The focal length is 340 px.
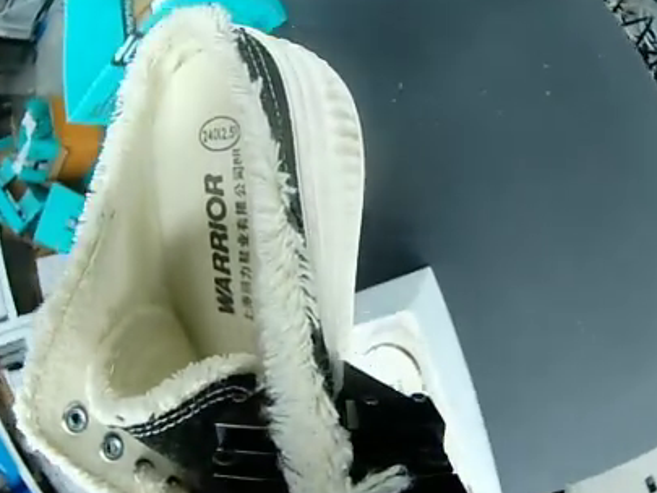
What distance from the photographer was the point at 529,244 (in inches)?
12.27

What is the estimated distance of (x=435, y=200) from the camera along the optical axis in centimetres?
34.3

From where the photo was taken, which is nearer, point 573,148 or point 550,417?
point 573,148

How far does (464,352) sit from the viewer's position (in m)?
0.35

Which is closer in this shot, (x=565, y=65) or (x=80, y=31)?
(x=565, y=65)

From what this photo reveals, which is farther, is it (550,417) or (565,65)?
(550,417)

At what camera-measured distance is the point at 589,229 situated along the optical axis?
11.13 inches

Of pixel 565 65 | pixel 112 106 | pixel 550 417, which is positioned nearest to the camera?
pixel 565 65

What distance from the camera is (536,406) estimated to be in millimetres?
325

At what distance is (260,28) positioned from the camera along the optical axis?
0.36m

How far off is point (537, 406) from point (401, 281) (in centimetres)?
23.5

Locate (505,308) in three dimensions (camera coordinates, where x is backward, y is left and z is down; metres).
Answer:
(-0.330, -0.190, 0.067)

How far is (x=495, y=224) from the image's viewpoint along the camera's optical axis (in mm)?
323

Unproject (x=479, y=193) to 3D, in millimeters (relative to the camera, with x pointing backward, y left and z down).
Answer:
(-325, -154, -54)

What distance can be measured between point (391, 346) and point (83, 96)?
20.88 inches

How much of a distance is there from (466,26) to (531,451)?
1.709 feet

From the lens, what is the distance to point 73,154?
1167mm

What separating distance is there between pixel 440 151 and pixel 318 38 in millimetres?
201

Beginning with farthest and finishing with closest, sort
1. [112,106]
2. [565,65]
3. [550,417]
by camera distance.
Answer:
[112,106], [550,417], [565,65]

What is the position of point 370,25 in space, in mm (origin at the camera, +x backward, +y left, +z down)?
(-335, -49, -255)

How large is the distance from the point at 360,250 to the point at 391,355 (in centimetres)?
12.1

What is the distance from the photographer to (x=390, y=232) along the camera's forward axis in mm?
367

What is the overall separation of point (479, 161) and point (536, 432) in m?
0.34
